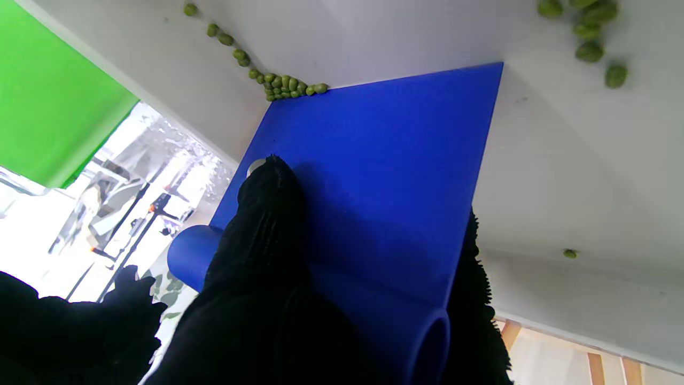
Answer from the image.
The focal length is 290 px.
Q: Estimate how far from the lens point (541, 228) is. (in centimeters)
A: The estimated depth of point (541, 228) from the camera is 16.1 cm.
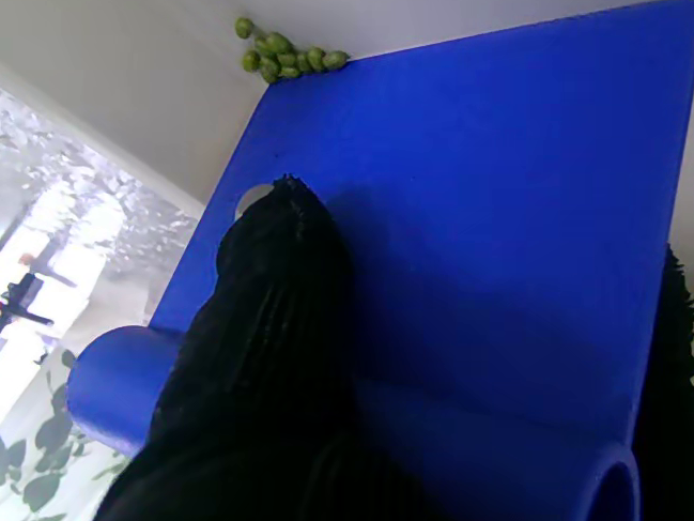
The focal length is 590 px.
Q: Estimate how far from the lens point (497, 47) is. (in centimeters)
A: The estimated depth of point (497, 47) from the camera is 11.3 cm.
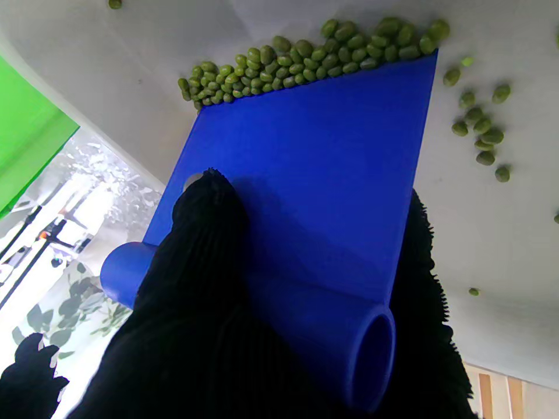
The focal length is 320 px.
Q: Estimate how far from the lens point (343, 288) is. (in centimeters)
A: The estimated depth of point (343, 288) from the camera is 8.0 cm.
